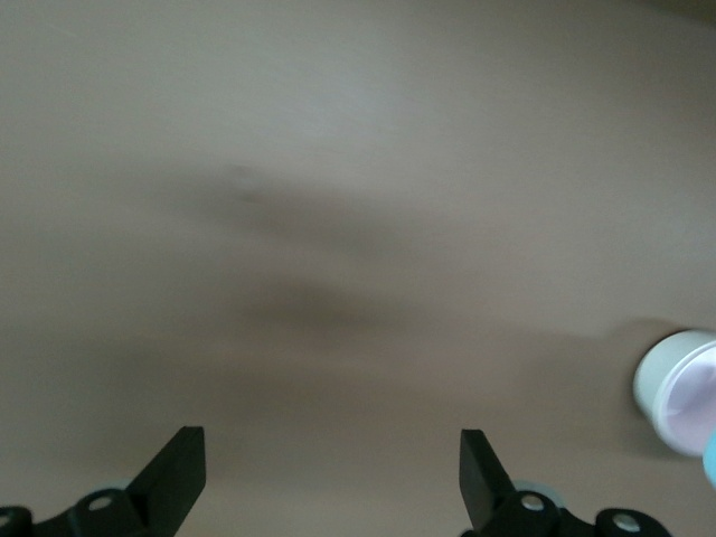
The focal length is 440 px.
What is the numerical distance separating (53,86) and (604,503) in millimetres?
679

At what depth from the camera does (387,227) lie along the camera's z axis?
38.2 centimetres

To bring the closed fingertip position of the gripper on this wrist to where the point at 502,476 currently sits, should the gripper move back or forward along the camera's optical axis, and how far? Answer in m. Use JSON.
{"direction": "back", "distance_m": 0.047}

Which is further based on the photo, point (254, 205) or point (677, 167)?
point (677, 167)

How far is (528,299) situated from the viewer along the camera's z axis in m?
0.414

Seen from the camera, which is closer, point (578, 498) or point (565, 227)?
point (565, 227)

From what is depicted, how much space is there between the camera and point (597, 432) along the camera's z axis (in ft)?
1.532

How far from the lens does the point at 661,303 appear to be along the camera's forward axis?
1.412 feet

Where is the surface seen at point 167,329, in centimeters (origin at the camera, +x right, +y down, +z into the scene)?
(-17.4, 5.0, 38.7)

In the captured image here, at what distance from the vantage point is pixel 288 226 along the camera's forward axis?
1.223 ft

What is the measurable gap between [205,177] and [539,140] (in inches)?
11.26

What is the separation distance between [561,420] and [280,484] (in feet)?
0.992

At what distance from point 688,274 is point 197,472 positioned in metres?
0.476

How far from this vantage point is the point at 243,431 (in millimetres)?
423

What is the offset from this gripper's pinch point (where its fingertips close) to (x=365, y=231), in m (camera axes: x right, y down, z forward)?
(0.014, -0.099, 0.216)

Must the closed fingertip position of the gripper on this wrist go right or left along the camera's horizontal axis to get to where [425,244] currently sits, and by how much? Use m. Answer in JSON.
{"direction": "right", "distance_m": 0.068}

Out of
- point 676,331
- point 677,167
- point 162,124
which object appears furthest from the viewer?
point 676,331

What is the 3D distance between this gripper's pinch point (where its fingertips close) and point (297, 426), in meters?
0.283

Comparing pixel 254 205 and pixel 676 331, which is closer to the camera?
pixel 254 205

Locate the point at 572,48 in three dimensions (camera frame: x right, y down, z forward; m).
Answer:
(0.175, -0.187, 0.357)

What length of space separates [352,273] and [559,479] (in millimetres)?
336

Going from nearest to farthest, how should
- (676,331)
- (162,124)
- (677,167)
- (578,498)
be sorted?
(162,124) < (677,167) < (676,331) < (578,498)

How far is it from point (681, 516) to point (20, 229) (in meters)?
0.752

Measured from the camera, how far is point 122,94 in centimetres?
33.3

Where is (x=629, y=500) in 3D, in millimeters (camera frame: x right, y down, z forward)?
(310, 263, 498)

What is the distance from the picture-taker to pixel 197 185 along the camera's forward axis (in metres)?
0.356

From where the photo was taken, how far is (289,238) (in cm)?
37.6
